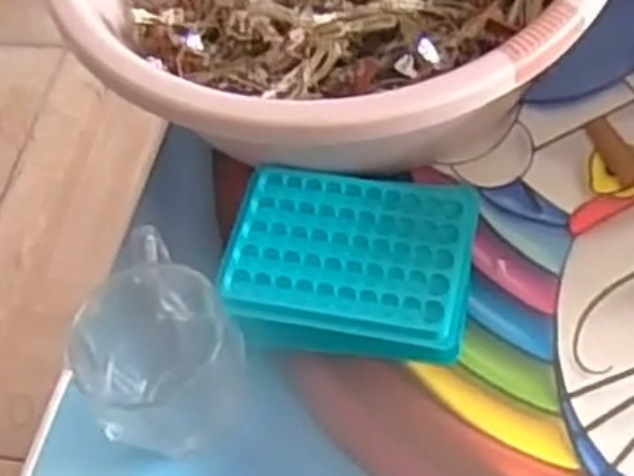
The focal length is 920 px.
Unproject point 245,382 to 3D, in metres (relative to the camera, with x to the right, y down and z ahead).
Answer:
(-0.036, 0.074, 0.488)

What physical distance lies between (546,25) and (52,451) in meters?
0.335

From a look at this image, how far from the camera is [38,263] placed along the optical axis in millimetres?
1189

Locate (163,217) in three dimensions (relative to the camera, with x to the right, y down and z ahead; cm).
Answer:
(-9.3, -1.3, 57.6)

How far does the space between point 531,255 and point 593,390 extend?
0.085 meters

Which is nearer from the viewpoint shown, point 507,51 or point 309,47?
point 507,51

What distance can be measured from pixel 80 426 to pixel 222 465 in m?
0.079

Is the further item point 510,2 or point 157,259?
point 510,2

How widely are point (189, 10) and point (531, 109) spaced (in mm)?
233

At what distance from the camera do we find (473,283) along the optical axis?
52.2 centimetres

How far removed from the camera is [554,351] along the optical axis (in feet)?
1.634

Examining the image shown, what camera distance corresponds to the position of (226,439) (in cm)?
48.3

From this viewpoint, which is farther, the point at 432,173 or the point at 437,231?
the point at 432,173

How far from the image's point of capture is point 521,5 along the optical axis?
0.532 metres

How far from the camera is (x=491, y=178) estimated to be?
1.826ft

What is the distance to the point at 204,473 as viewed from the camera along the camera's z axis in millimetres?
480

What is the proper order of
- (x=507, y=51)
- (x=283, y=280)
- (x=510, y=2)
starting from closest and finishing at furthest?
(x=507, y=51)
(x=283, y=280)
(x=510, y=2)

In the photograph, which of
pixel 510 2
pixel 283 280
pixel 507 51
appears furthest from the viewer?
pixel 510 2

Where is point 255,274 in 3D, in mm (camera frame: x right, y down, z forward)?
(-32, 18, 491)

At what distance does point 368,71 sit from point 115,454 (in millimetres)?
245

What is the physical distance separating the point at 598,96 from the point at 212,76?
246 mm

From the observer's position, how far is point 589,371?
0.491 meters

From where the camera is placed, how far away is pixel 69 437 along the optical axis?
501 mm
